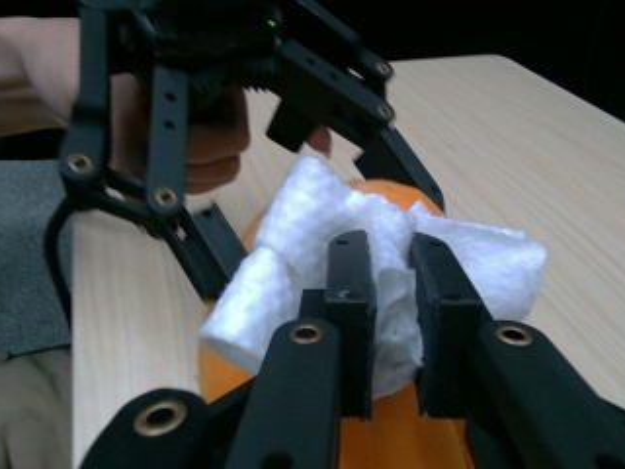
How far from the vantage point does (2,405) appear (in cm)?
31.6

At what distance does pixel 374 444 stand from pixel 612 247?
329 mm

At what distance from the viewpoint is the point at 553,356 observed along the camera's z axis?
2.32 inches

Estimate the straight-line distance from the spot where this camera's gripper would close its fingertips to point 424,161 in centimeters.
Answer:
31.7

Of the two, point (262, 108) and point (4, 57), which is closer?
point (4, 57)

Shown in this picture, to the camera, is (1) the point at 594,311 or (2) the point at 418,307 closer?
(2) the point at 418,307

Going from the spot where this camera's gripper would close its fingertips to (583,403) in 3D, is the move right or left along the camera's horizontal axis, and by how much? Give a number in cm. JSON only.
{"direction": "right", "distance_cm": 1.7}

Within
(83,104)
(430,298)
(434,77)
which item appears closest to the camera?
(430,298)

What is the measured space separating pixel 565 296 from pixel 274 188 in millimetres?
236

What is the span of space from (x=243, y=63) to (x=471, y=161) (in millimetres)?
312

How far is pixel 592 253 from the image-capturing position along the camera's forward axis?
0.317 meters

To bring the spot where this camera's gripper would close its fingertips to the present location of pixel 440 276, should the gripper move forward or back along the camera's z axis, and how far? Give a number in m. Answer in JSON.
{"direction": "back", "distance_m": 0.034}

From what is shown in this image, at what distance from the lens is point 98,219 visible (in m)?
0.321

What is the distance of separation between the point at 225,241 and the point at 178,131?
39 mm

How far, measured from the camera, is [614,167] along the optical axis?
41.5 centimetres

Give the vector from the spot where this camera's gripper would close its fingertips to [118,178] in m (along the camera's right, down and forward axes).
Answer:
(-0.077, -0.024, 0.026)

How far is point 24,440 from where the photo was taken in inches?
11.77

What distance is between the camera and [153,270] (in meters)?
0.286

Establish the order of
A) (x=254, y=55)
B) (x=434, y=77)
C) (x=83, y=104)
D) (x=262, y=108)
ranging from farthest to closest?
1. (x=434, y=77)
2. (x=262, y=108)
3. (x=254, y=55)
4. (x=83, y=104)

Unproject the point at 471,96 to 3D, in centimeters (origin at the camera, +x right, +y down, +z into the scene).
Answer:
(20.2, -17.4, 52.3)

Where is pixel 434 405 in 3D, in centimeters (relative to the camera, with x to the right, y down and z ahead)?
(2.1, 3.0, 7.2)

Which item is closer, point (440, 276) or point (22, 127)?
point (440, 276)

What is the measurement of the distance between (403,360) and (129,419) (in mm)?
48

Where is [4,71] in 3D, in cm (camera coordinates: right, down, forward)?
(-16.1, -8.6, 23.2)

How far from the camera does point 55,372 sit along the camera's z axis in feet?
1.129

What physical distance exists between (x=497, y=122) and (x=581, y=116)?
126 mm

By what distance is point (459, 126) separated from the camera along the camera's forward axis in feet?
1.523
